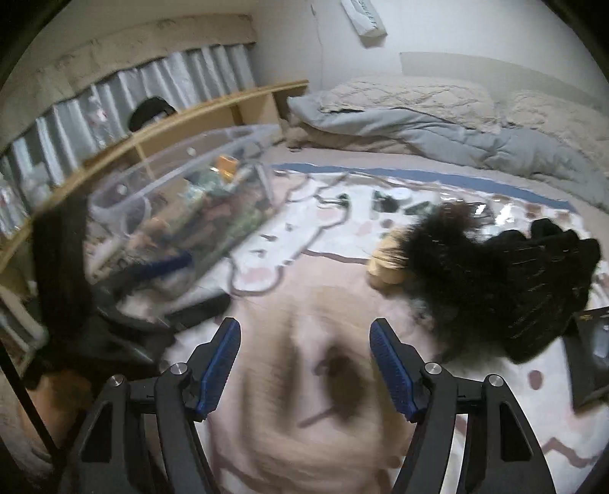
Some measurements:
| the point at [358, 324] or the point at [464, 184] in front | The point at [358, 324] |
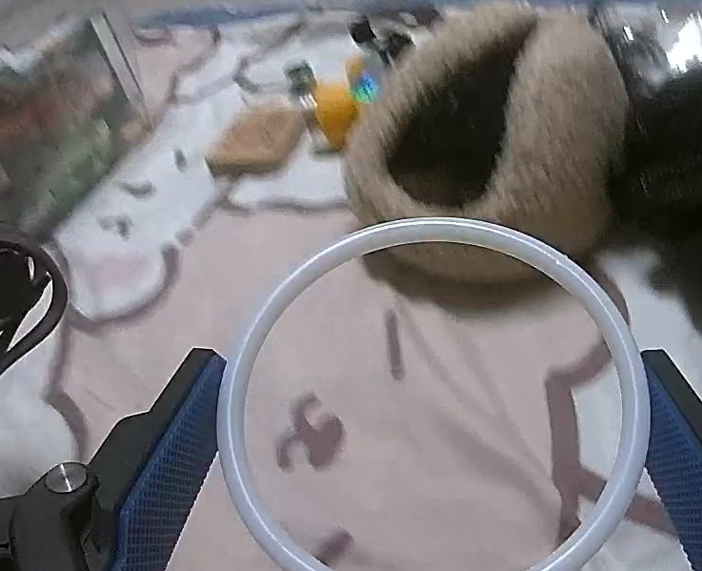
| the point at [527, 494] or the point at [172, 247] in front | The point at [527, 494] |
